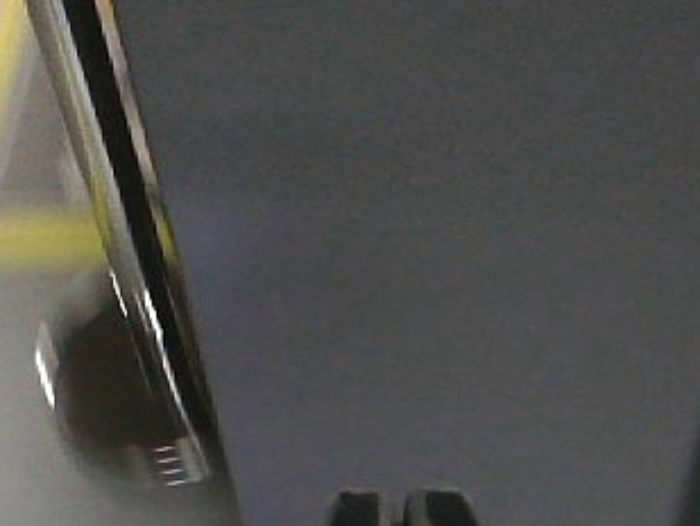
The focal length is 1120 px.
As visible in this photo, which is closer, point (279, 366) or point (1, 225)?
point (279, 366)

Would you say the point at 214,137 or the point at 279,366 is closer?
the point at 214,137

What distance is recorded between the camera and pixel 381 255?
65.4cm

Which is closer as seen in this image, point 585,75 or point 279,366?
point 585,75

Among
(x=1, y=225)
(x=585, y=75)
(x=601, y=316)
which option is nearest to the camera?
(x=585, y=75)

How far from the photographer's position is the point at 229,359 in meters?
0.736

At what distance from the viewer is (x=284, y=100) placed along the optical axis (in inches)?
23.00

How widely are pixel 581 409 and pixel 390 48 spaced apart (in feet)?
1.151

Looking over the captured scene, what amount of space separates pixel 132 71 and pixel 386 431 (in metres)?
0.327

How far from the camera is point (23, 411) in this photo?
4.753 feet

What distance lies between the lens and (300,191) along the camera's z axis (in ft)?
2.059

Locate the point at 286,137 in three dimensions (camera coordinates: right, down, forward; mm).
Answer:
(-33, -67, 601)

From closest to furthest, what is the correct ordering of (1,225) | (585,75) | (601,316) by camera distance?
1. (585,75)
2. (601,316)
3. (1,225)

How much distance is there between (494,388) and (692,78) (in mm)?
265

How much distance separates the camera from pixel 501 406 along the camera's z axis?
78.1 cm

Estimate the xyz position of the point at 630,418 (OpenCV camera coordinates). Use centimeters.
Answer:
(20.6, 11.4, 81.0)

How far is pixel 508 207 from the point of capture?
635mm

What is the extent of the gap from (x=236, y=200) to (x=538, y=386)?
0.266m

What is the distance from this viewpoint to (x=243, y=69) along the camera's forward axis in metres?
0.572

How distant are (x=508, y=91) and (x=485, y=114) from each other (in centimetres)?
1.7

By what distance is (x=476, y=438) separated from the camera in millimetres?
810

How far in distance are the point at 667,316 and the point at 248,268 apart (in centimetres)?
27.1

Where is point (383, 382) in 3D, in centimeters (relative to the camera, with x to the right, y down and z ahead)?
(2.3, 8.0, 74.5)
